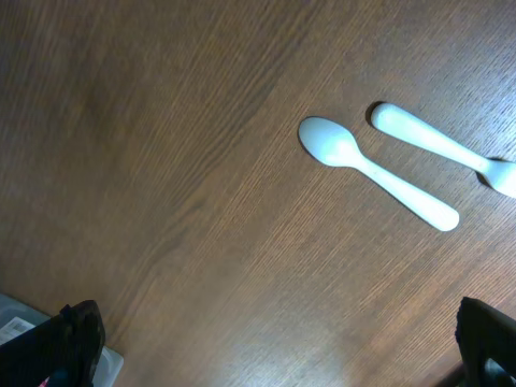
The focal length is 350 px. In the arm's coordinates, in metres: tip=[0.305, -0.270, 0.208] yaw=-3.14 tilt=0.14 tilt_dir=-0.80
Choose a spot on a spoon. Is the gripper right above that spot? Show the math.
Spoon: pixel (328, 140)
Spot straight below the gripper: (297, 152)
Offset right in the image ≈ 0.025 m
Offset up in the image ≈ 0.012 m
Image right, in the arm's axes = (cos(yaw), sin(yaw)) = (cos(-3.14), sin(-3.14)) = (-1.000, -0.002)
Image up, in the arm's axes = (-sin(yaw), cos(yaw)) = (0.002, -1.000)
Move = offset right × image right + offset up × image up = 0.025 × (-1.000, -0.002) + 0.012 × (0.002, -1.000) = (-0.025, -0.012) m
New position = tip + move = (0.305, -0.270) + (-0.025, -0.012) = (0.280, -0.282) m
Distance to move = √((-0.025)² + (-0.012)²) = 0.028 m
Lined up (within 0.02 m)? 0.028 ≥ 0.02, so no
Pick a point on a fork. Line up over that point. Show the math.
Fork: pixel (512, 178)
Spot straight below the gripper: (297, 152)
Offset right in the image ≈ 0.173 m
Offset up in the image ≈ -0.015 m
Image right, in the arm's axes = (cos(yaw), sin(yaw)) = (cos(-3.14), sin(-3.14)) = (-1.000, -0.002)
Image up, in the arm's axes = (-sin(yaw), cos(yaw)) = (0.002, -1.000)
Move = offset right × image right + offset up × image up = 0.173 × (-1.000, -0.002) + (-0.015) × (0.002, -1.000) = (-0.173, 0.015) m
New position = tip + move = (0.305, -0.270) + (-0.173, 0.015) = (0.132, -0.255) m
Distance to move = √((-0.173)² + 0.015²) = 0.174 m
Already lined up (within 0.02 m)? 0.174 ≥ 0.02, so no
